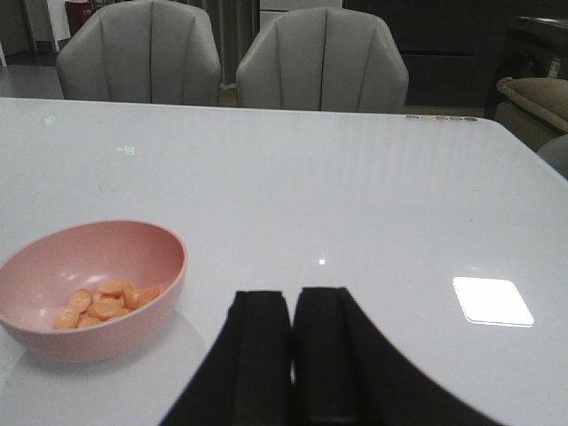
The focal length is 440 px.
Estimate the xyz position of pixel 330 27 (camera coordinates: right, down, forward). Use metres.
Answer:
(0.139, -0.498, 1.245)

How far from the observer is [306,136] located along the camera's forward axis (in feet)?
2.46

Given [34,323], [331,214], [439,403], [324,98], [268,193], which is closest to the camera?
[439,403]

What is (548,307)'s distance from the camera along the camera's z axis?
1.235ft

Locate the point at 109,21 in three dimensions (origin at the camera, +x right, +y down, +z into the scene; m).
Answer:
(-0.505, -0.531, 1.295)

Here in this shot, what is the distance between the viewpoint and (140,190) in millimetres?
557

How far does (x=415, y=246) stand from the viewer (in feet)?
1.50

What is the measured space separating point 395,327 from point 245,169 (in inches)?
13.31

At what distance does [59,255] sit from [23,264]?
0.094 ft

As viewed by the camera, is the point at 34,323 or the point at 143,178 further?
the point at 143,178

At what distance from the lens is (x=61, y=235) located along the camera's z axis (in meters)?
0.36

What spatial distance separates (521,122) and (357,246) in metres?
1.19

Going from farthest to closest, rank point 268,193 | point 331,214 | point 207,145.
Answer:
point 207,145 > point 268,193 > point 331,214

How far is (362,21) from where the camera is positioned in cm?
121.9

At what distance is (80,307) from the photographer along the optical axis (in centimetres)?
34.4

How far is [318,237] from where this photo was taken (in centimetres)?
46.6

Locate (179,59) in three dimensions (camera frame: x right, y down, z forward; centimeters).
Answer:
(-30.1, -42.2, 129.9)

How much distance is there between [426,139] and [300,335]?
27.48 inches

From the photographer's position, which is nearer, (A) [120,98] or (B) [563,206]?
(B) [563,206]

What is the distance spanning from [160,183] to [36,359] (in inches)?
11.66

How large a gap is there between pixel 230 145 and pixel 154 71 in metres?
0.78

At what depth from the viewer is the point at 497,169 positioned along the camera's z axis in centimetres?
63.7

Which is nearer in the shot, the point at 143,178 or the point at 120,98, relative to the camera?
the point at 143,178
